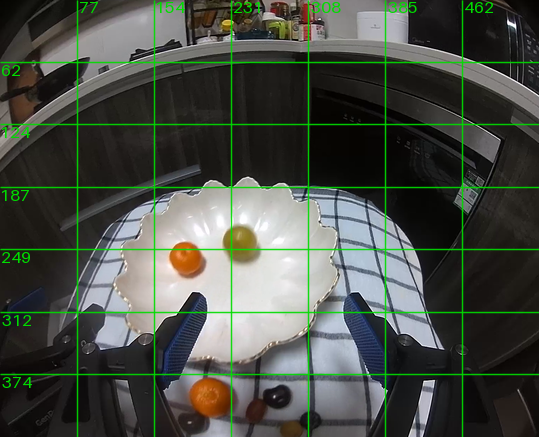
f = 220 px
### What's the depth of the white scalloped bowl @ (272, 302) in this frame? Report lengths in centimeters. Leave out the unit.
25.4

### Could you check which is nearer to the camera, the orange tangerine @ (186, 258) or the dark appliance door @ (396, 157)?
orange tangerine

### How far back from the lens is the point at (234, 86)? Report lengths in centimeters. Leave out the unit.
57.2

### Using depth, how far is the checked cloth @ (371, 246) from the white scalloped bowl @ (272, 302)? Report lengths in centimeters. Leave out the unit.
18.0

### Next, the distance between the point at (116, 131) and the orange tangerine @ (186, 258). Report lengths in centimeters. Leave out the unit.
49.9

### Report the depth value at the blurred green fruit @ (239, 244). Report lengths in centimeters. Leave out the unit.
28.4

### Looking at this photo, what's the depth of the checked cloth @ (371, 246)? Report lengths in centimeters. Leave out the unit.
31.6

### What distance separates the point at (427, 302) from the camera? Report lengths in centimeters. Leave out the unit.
44.5

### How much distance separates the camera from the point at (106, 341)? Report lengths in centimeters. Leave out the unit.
20.4

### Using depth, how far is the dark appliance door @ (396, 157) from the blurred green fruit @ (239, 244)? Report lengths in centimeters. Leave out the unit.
42.1

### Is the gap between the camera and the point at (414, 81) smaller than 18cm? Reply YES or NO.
NO.

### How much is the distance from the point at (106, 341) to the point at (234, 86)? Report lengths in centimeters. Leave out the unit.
68.5

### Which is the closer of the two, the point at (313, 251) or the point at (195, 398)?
point at (195, 398)

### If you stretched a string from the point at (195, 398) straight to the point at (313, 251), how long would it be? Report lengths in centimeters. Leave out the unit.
22.5

